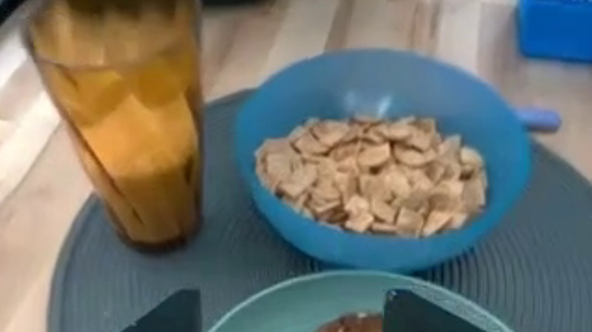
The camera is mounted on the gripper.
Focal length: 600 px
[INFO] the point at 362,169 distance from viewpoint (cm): 38.3
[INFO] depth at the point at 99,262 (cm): 37.6
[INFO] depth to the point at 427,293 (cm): 33.0
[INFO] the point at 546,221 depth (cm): 40.7
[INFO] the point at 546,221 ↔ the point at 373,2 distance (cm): 28.8
